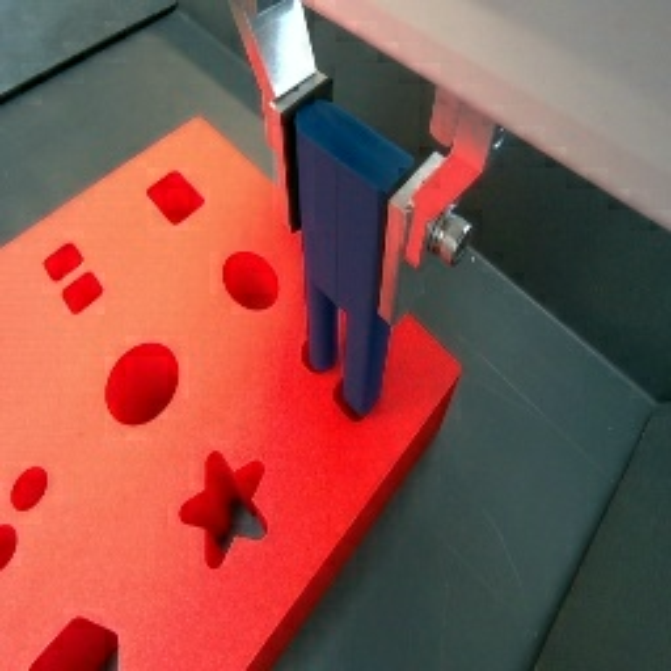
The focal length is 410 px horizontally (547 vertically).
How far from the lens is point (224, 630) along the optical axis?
0.154 metres

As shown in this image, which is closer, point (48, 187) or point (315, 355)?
point (315, 355)

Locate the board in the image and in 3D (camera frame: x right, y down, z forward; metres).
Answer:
(158,449), at (-0.077, 0.039, 0.185)

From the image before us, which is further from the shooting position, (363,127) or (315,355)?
(315,355)

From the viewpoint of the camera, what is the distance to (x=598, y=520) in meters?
0.219

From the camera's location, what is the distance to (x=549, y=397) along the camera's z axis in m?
0.251

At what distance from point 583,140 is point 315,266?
9.9 centimetres

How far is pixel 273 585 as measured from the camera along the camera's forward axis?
161 mm

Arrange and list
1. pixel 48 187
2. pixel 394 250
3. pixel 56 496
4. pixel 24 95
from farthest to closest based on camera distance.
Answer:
pixel 24 95 → pixel 48 187 → pixel 56 496 → pixel 394 250

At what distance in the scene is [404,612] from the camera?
0.200 metres

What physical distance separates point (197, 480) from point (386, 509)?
3.99 inches

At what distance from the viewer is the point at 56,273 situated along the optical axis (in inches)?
9.45

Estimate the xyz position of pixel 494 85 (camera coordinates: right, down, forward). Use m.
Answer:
(0.029, -0.032, 0.070)

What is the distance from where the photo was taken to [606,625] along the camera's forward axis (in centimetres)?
17.9

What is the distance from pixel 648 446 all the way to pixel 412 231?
0.203m

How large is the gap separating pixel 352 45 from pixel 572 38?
11.03 inches

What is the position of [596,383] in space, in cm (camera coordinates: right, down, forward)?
(16.8, 2.3, 25.4)

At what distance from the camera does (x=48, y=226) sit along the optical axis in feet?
0.810
